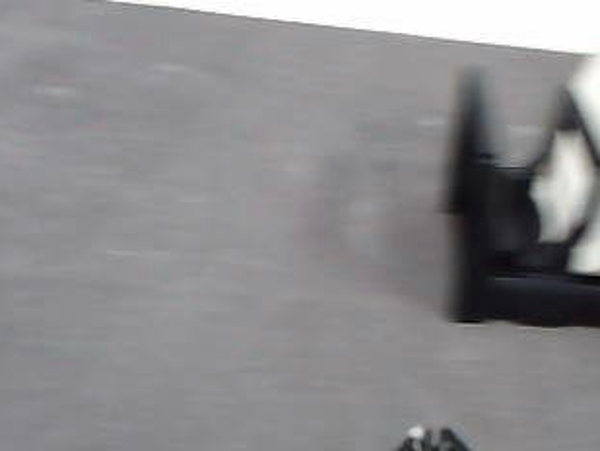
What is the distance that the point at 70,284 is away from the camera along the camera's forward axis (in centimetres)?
39.6

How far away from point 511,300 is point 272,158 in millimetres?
194

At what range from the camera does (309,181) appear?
498mm

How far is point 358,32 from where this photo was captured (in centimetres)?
76.1

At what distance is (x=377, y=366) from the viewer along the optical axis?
0.35 m

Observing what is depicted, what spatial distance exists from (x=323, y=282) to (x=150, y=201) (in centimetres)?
11.2

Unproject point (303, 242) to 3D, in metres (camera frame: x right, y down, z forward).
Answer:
(0.002, 0.008, 0.438)

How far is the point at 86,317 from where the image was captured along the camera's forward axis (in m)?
0.37

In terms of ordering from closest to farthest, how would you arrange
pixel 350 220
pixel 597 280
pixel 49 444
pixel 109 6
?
pixel 49 444
pixel 597 280
pixel 350 220
pixel 109 6

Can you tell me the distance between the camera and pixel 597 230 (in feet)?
1.26

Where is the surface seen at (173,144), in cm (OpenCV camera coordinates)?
(-7.2, -4.6, 53.1)

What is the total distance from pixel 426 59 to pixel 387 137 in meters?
0.17

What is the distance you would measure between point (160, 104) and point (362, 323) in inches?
10.42

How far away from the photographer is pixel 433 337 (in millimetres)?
371

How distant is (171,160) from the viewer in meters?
0.51

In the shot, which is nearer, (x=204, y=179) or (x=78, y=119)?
(x=204, y=179)

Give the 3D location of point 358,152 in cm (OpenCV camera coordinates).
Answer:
(3.5, -4.4, 53.8)

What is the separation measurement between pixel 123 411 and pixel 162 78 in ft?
1.13

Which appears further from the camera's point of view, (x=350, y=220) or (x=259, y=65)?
(x=259, y=65)

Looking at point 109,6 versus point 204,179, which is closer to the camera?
point 204,179

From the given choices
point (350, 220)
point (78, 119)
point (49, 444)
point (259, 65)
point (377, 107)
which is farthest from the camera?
point (259, 65)

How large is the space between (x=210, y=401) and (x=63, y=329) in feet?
0.24

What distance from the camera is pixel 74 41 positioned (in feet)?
2.24
